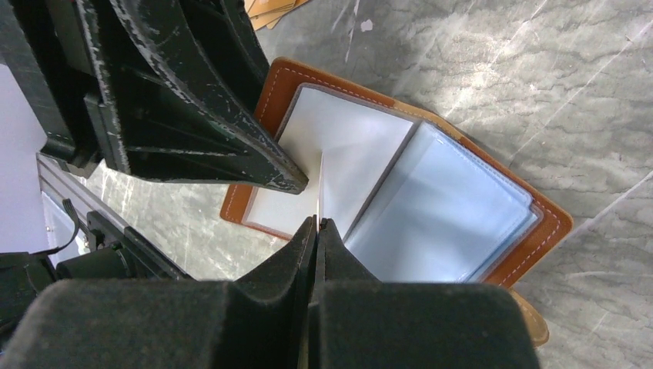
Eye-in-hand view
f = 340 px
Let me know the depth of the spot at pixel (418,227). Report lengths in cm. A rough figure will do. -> 16 centimeters.
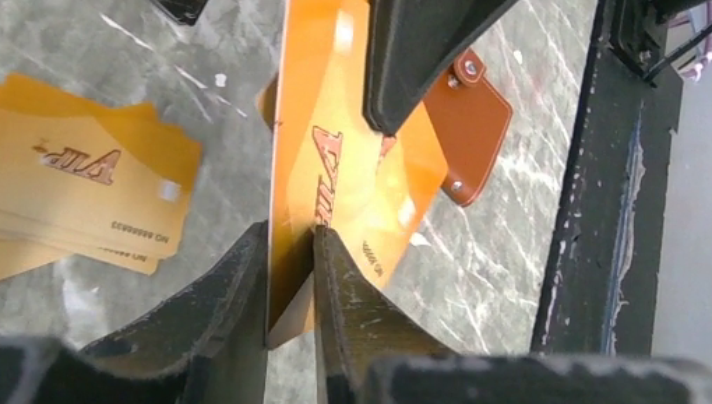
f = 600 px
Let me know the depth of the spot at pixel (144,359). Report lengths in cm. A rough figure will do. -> 7 centimeters.
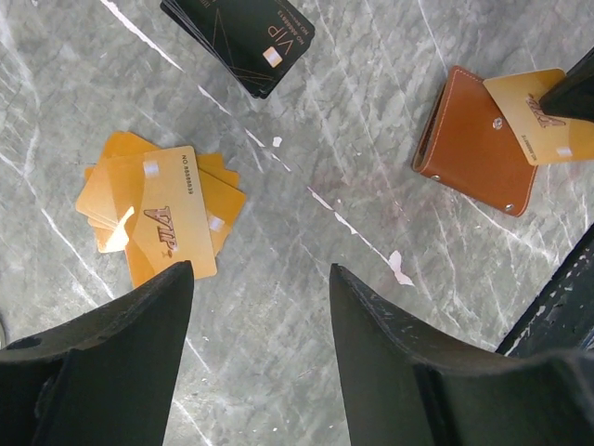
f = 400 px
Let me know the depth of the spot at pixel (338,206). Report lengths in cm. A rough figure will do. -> 29 centimeters.
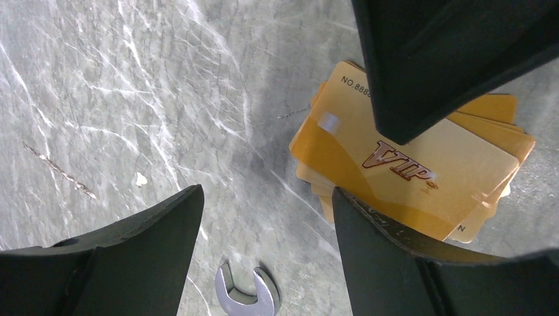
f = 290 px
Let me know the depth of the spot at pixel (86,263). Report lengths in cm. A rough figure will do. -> 6 centimeters.
